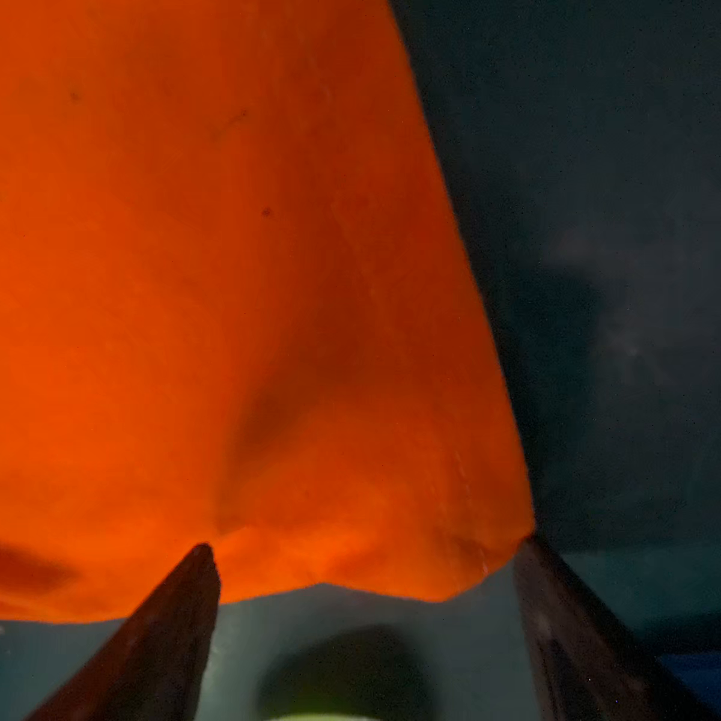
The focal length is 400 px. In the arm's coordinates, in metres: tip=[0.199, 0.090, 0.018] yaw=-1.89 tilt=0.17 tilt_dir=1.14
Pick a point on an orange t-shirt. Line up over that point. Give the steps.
Orange t-shirt: pixel (133, 328)
Spot straight below the gripper: (351, 572)
Gap right in the picture ≈ -0.047 m
Gap up in the picture ≈ 0.052 m
Picture right, in the arm's axes = (cos(yaw), sin(yaw)) = (cos(-1.89), sin(-1.89)) = (-0.314, -0.949)
Picture up, in the arm's axes = (-sin(yaw), cos(yaw)) = (0.949, -0.314)
Move = gap right · picture right + gap up · picture up = -0.047 · (-0.314, -0.949) + 0.052 · (0.949, -0.314) = (0.064, 0.028) m
Target = tip + move = (0.199, 0.090) + (0.064, 0.028) = (0.263, 0.118) m
Distance to move = √(0.064² + 0.028²) = 0.070 m
Lined up before the move (within 0.02 m)? 0.070 ≥ 0.02, so no
